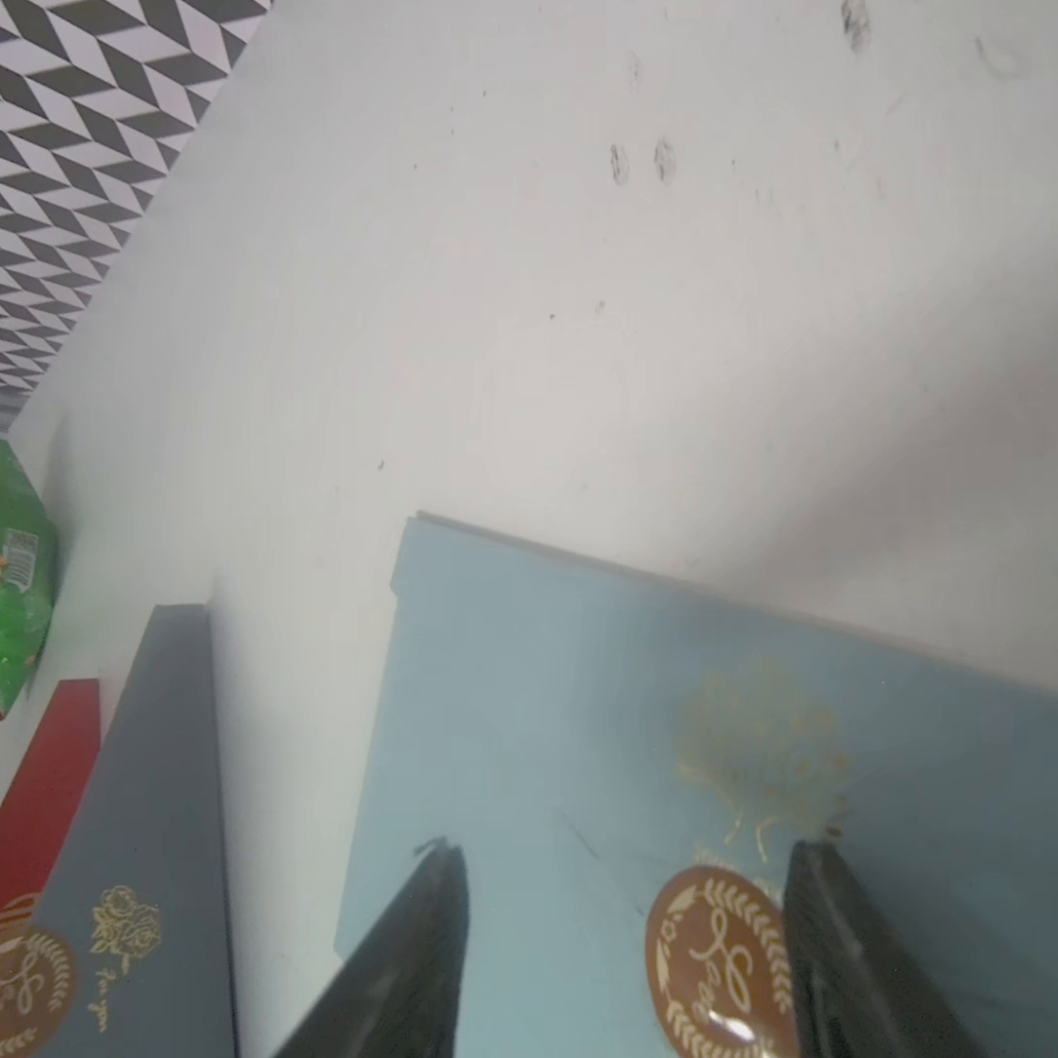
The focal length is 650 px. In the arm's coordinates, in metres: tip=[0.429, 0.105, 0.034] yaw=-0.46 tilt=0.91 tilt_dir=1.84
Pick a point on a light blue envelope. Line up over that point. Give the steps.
Light blue envelope: at (621, 703)
Going straight down, the gripper lands at: (663, 846)
Gap right in the picture ≈ -0.009 m
Gap up in the picture ≈ 0.020 m
Picture right, in the arm's axes = (cos(yaw), sin(yaw)) = (cos(-0.46), sin(-0.46)) = (0.896, -0.444)
Picture up, in the arm's axes = (-sin(yaw), cos(yaw)) = (0.444, 0.896)
Move = gap right × picture right + gap up × picture up = -0.009 × (0.896, -0.444) + 0.020 × (0.444, 0.896) = (0.001, 0.022) m
New position = tip + move = (0.429, 0.105) + (0.001, 0.022) = (0.430, 0.127) m
Distance to move = √(0.001² + 0.022²) = 0.022 m
Lined up already (within 0.02 m)? 0.022 ≥ 0.02, so no
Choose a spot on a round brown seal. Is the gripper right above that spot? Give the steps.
Round brown seal: at (719, 956)
Going straight down, the gripper lands at: (663, 846)
Gap right in the picture ≈ 0.012 m
Gap up in the picture ≈ -0.011 m
Picture right, in the arm's axes = (cos(yaw), sin(yaw)) = (cos(-0.46), sin(-0.46)) = (0.896, -0.444)
Picture up, in the arm's axes = (-sin(yaw), cos(yaw)) = (0.444, 0.896)
Move = gap right × picture right + gap up × picture up = 0.012 × (0.896, -0.444) + (-0.011) × (0.444, 0.896) = (0.006, -0.015) m
New position = tip + move = (0.429, 0.105) + (0.006, -0.015) = (0.435, 0.090) m
Distance to move = √(0.006² + (-0.015)²) = 0.016 m
Lined up (within 0.02 m)? 0.016 < 0.02, so yes
